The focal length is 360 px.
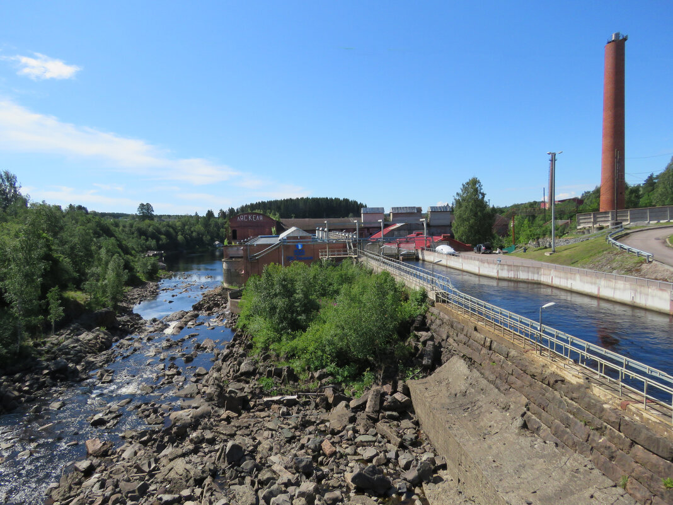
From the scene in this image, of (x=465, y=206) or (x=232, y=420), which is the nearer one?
(x=232, y=420)

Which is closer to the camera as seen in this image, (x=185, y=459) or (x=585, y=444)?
(x=585, y=444)

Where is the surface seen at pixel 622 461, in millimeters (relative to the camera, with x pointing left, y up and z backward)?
(-6616, -4818, -8398)

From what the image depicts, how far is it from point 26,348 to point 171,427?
15.9 metres

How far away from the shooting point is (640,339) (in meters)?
18.4

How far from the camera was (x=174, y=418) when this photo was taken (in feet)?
55.1

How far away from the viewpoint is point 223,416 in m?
16.4

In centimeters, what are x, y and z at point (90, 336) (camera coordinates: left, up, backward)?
(2034, -693, -3005)

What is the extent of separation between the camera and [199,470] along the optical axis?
480 inches

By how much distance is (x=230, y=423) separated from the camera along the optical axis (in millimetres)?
15977

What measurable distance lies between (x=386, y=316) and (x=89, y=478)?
13998mm

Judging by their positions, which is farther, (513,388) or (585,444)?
(513,388)

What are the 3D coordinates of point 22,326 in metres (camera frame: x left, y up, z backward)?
(21.69, -5.14, -25.11)

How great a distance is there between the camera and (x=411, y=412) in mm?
15508

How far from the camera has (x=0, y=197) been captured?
2896 inches

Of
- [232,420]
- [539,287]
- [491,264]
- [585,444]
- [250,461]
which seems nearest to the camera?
[585,444]

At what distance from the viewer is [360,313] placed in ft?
63.4

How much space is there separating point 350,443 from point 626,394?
8.74 meters

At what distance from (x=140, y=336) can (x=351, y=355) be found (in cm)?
2288

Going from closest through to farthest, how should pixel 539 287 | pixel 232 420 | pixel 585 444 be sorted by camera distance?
pixel 585 444, pixel 232 420, pixel 539 287

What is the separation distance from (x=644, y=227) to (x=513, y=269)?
1982 cm

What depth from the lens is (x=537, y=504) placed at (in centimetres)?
864

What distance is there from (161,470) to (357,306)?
11.8m
